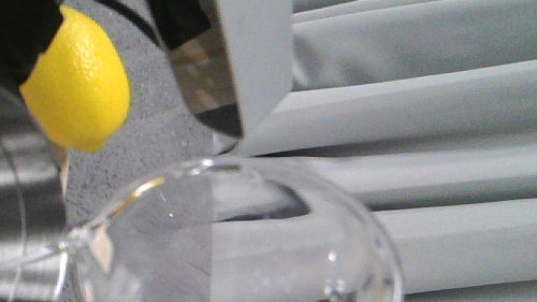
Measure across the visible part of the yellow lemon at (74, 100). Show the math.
Physical size ≈ 7.2 cm
Edge pixels: (54, 141), (107, 35)
Size in pixels = √((107 − 54)² + (141 − 35)²) = 119 px
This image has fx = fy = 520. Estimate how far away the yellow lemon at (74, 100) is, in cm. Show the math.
Depth = focal length × physical size ÷ size in pixels = 520 × 7.2 ÷ 119 = 31.5 cm
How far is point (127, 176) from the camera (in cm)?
48.3
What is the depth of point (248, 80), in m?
0.129
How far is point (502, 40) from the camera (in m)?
0.656
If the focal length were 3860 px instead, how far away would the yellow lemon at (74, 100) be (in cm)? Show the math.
Depth = focal length × physical size ÷ size in pixels = 3860 × 7.2 ÷ 119 = 233.5 cm
